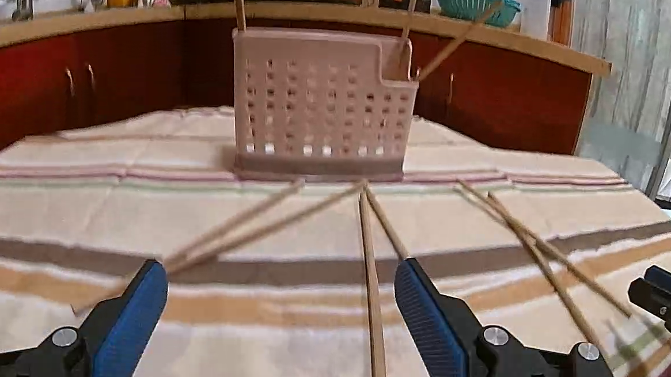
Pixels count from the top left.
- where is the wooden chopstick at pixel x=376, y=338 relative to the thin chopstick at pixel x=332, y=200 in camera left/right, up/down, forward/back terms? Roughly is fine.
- 1 centimeter right / 7 centimeters down / 14 centimeters back
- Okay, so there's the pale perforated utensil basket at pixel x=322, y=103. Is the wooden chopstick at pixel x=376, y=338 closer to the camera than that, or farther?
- Closer
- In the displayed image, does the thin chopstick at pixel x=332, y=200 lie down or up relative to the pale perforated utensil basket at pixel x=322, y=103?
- Down
